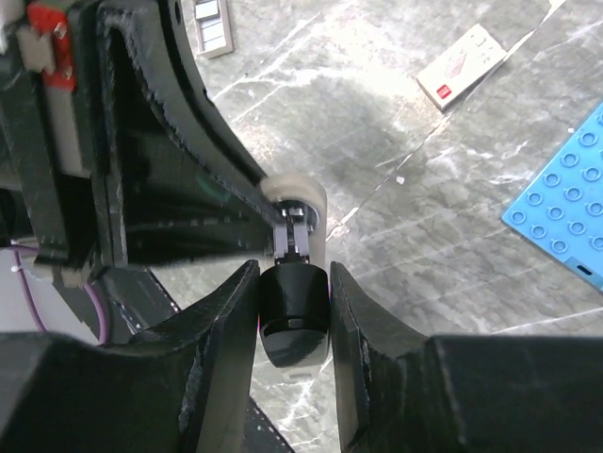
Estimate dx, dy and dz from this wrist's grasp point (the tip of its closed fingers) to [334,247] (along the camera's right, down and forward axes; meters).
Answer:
(0.029, 0.002, 0.177)

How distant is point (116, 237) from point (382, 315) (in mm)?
108

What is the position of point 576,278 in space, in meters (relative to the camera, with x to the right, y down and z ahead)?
(0.192, 0.039, 0.263)

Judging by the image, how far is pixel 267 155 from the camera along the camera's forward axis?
341mm

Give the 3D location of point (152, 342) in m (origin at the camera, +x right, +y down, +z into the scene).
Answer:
(-0.030, 0.023, 0.072)

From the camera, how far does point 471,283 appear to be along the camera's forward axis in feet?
0.948

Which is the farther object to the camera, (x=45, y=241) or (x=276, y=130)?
(x=276, y=130)

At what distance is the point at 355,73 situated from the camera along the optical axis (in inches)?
12.02

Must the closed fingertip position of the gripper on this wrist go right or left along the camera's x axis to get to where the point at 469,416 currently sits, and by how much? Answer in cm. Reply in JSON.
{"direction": "right", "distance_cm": 1.8}

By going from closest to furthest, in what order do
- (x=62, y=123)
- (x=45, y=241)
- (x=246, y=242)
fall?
(x=62, y=123)
(x=45, y=241)
(x=246, y=242)

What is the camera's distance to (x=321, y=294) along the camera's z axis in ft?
0.437

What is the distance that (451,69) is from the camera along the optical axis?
26.5cm

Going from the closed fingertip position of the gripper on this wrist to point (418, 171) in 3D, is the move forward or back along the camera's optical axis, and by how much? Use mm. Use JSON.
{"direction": "forward", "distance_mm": 146}

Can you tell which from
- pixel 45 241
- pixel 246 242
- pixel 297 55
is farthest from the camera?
pixel 297 55

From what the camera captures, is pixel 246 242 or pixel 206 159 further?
pixel 246 242

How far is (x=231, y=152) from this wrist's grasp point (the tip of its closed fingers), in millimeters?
56

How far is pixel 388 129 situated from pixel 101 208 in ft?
0.752

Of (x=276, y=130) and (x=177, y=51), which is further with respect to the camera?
(x=276, y=130)

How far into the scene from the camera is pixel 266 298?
0.392 ft

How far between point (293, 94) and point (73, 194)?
235 mm

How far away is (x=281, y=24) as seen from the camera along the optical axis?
1.063 feet

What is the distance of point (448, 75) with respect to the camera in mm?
266

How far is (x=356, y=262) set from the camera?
0.320 metres

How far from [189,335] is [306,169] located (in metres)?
0.263

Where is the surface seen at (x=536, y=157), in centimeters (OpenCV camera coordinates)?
(16.5, -4.8, 26.5)

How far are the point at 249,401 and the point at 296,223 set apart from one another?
85 millimetres

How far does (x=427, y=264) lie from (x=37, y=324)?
19.19 inches
